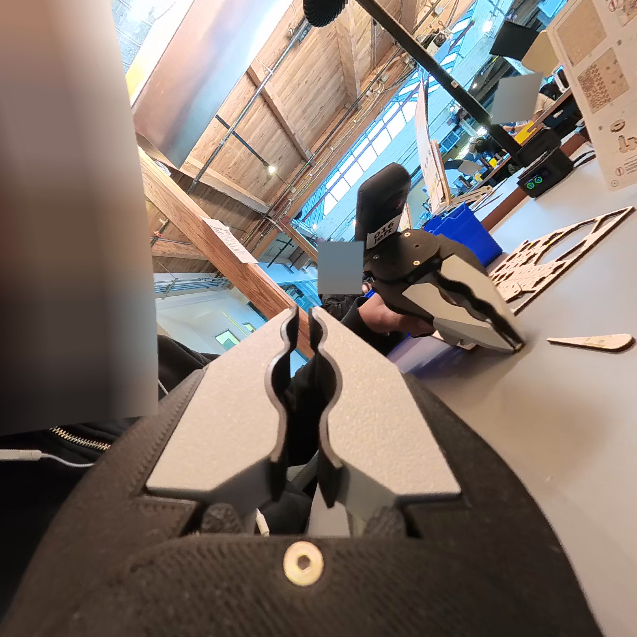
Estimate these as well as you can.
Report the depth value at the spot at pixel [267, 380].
Its depth is about 0.090 meters.
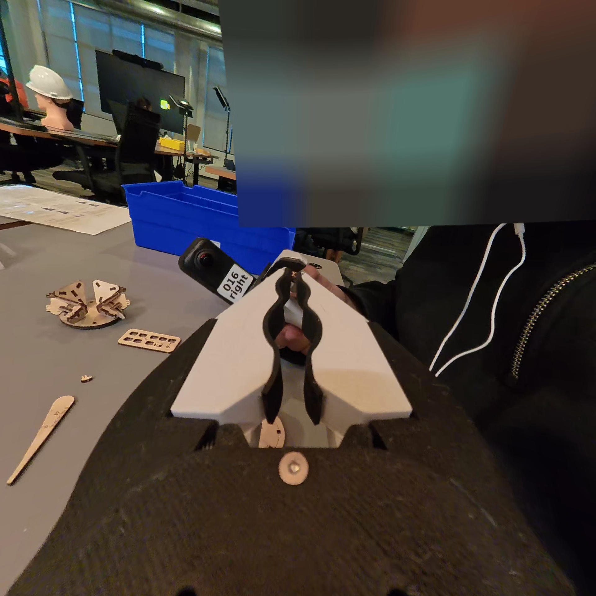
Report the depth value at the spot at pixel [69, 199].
Its depth is about 0.588 meters.
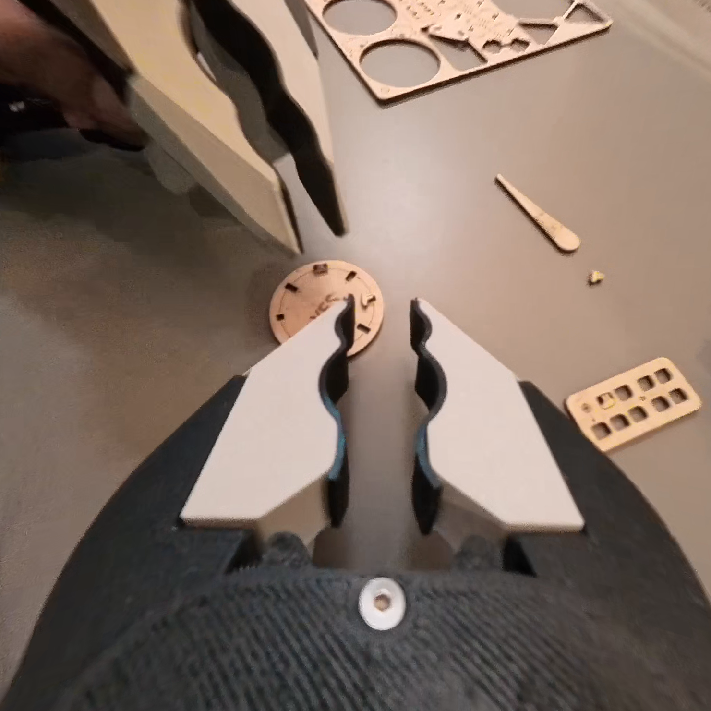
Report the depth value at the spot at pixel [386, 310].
Its depth is about 0.182 meters.
